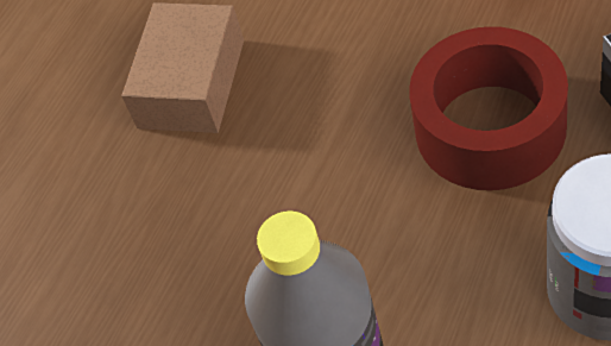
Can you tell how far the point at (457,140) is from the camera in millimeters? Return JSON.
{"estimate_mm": 781}
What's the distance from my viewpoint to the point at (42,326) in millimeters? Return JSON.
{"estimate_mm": 811}
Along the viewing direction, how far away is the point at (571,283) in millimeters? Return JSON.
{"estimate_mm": 689}
